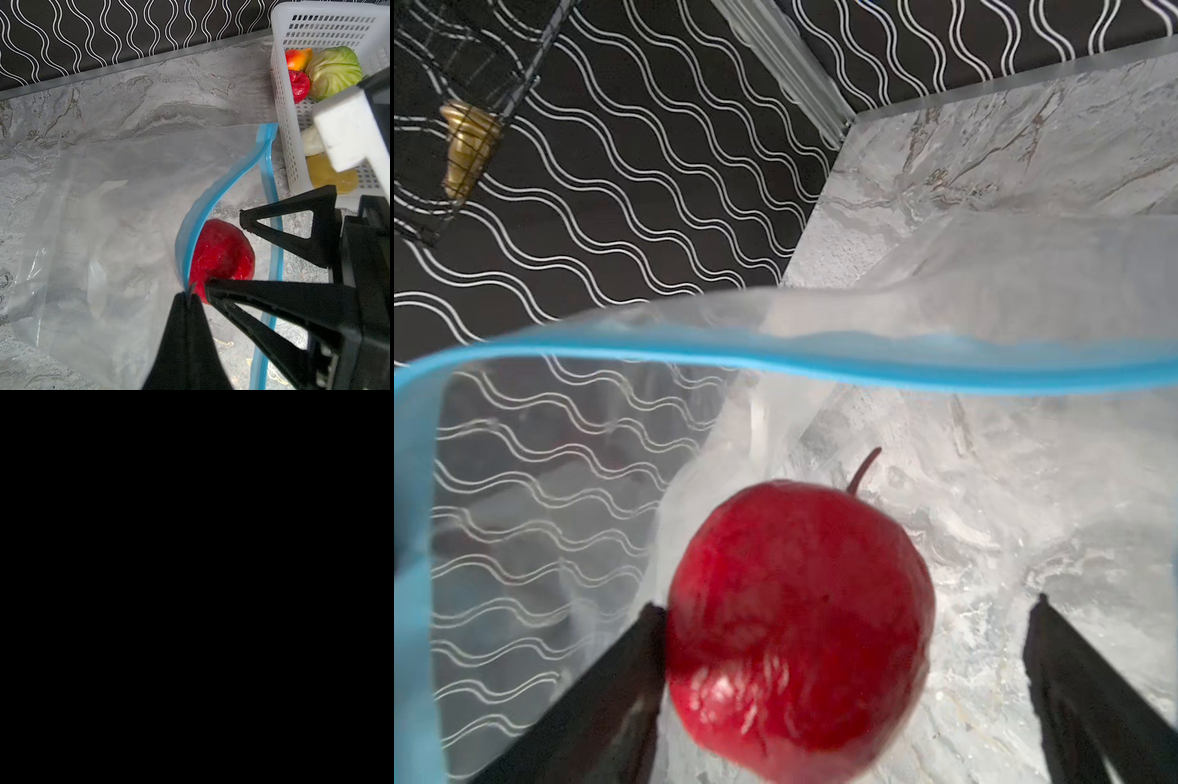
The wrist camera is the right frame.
Q1. Euclidean distance, fingertips → the red fruit near (800, 610)?
A1. 2cm

